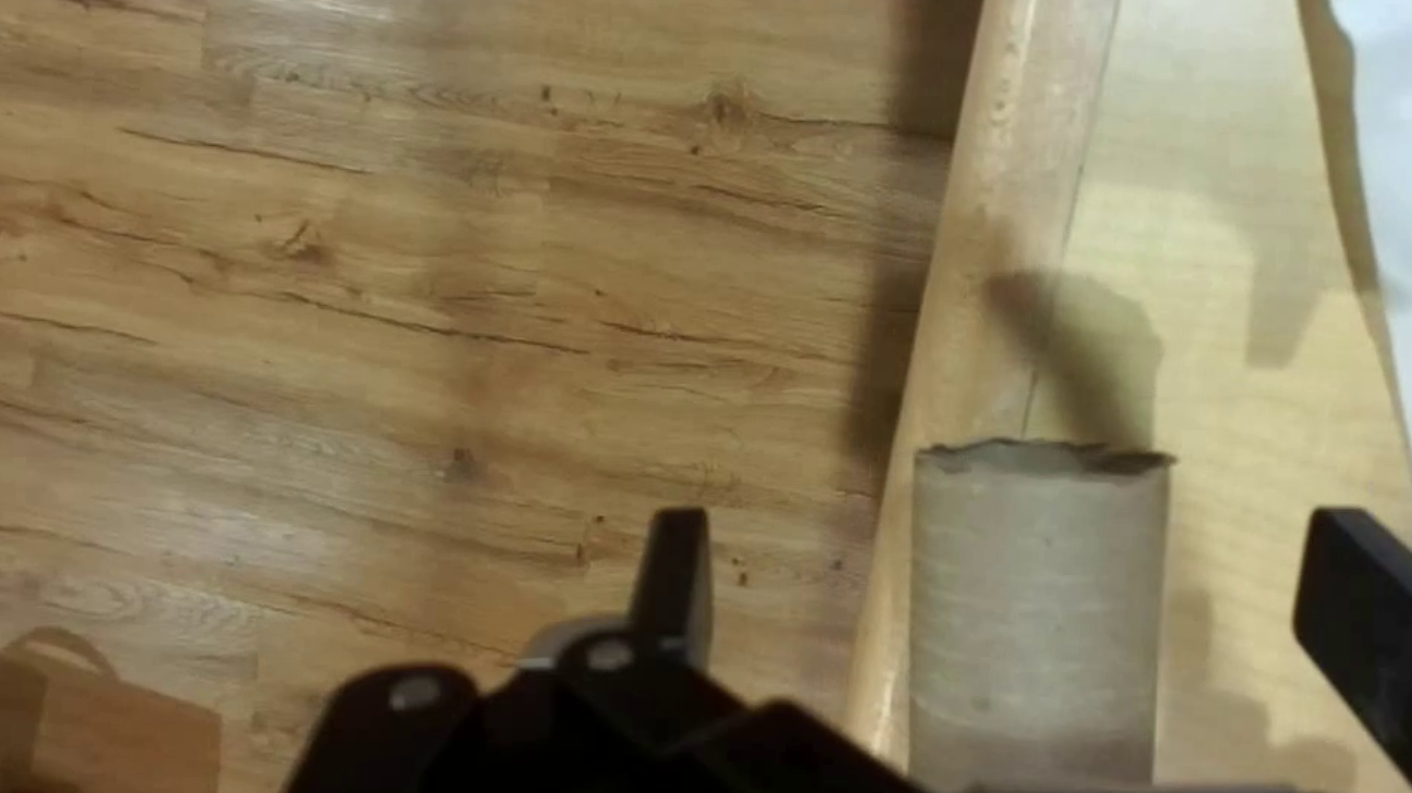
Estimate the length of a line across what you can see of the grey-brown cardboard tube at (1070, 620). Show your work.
Actual size ~ 4.0 cm
Opposite edges: (912, 612), (1160, 625)
Size in pixels = sqrt((1160 - 912)**2 + (625 - 612)**2) = 248 px
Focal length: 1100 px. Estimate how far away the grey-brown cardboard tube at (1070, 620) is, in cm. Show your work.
Depth = focal length * actual size / size in pixels = 1100 * 4.0 / 248 = 17.7 cm
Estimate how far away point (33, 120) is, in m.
1.141
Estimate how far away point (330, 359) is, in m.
1.109
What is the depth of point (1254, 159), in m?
0.195
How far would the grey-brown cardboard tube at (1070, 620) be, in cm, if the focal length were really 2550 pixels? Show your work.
Depth = focal length * actual size / size in pixels = 2550 * 4.0 / 248 = 41.1 cm
